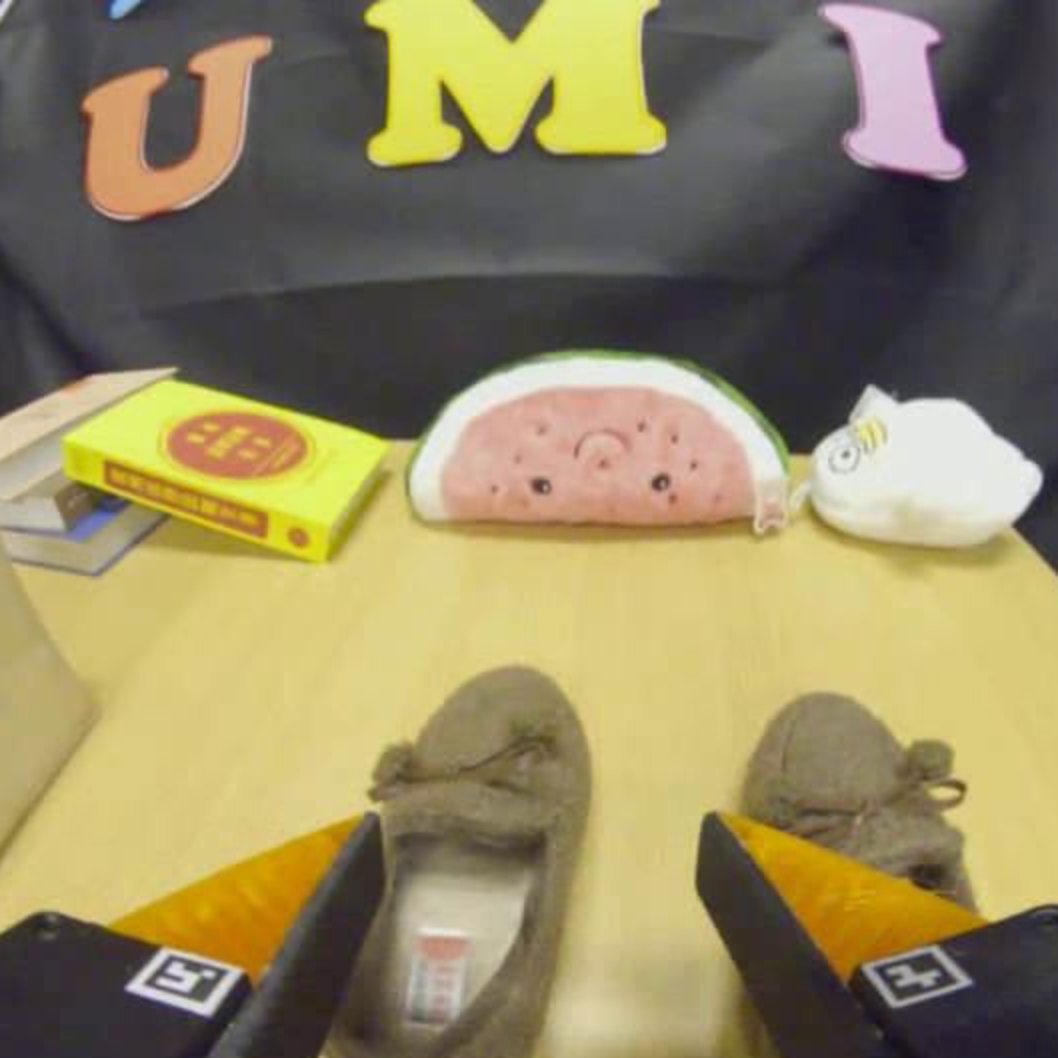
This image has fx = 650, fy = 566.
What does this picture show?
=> A two-fingered gripper reaches over a light wooden table holding a pair of brown shoes, some books and two plush toys, with colourful letters on a black cloth behind.
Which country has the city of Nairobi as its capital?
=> Kenya
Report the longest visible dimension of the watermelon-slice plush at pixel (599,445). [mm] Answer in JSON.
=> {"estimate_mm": 277}
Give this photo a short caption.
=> Gripper above a tabletop of assorted items
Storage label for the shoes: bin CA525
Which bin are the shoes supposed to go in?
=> The shoes should go in bin CA525.
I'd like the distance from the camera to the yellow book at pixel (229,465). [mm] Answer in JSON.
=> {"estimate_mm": 489}
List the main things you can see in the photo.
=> Shoes, books, plush toys, foam-like letters, gripper, table
